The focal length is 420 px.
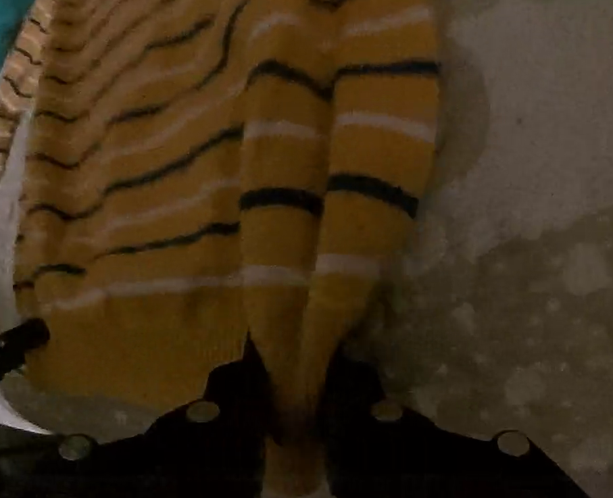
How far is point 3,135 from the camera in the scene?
389mm

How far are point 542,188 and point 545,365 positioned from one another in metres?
0.06

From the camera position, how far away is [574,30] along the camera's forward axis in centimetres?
11.4

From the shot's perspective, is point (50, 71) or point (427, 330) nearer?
point (427, 330)

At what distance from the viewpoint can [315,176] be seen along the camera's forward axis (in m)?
0.13

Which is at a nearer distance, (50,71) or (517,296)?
(517,296)

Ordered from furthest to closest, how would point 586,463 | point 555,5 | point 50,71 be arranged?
point 50,71
point 555,5
point 586,463

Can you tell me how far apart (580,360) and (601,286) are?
2.3cm

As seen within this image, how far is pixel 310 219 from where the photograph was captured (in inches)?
5.08

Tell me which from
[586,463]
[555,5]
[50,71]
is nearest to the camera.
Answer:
[586,463]

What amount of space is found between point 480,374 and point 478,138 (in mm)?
78

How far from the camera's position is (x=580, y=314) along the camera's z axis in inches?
4.18

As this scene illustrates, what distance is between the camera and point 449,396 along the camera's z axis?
123mm

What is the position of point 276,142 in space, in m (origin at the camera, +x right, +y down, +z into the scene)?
(-0.010, -0.034, 0.131)

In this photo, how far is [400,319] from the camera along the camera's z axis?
0.14 metres

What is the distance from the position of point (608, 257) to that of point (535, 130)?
0.158 ft

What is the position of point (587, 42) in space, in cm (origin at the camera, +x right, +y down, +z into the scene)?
(10.3, -7.1, 11.1)

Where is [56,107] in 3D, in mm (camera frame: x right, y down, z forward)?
(-183, -101, 253)

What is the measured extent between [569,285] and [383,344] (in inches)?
2.54

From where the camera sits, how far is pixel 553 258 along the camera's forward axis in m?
0.11

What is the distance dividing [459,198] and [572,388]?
2.87 inches

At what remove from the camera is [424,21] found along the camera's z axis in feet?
0.44
